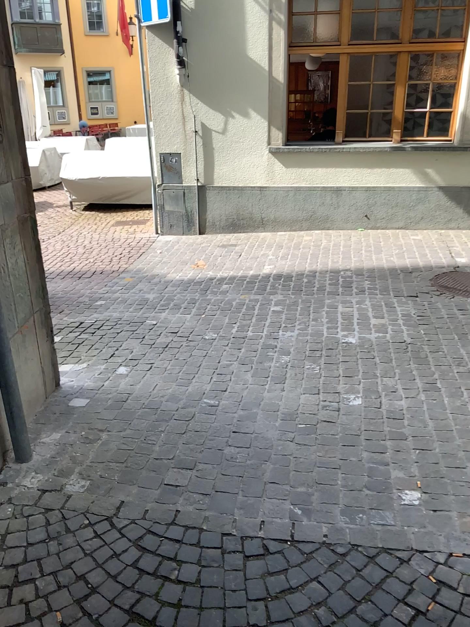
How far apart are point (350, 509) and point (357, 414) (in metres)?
0.77

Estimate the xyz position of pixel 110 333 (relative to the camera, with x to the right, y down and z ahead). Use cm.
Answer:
(-97, 21, 408)

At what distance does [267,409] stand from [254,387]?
27 centimetres

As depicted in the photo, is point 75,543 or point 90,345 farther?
point 90,345

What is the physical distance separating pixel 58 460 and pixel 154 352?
132 centimetres

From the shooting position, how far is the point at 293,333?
3973mm

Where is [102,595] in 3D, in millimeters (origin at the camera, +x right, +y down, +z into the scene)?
(-444, 977, 1762)

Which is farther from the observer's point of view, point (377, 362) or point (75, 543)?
point (377, 362)

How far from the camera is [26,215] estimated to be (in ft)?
9.42

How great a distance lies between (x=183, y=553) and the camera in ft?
6.36

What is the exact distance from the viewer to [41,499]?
7.18 ft

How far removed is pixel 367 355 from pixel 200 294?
74.1 inches

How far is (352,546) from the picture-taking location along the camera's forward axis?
1964mm

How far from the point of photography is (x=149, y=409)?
116 inches

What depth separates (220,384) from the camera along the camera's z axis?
10.6ft

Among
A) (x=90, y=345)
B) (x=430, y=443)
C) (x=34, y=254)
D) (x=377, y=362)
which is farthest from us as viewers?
(x=90, y=345)

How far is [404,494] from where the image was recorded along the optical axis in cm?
222

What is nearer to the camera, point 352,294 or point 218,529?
point 218,529

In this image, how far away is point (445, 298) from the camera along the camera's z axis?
4.56 metres

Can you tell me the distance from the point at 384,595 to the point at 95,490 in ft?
4.04

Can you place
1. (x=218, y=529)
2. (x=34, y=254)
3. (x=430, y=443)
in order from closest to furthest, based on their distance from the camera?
(x=218, y=529) < (x=430, y=443) < (x=34, y=254)

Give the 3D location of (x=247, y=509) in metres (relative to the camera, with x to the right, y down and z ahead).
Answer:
(0.06, 0.85, 2.17)

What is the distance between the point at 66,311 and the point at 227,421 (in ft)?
8.07
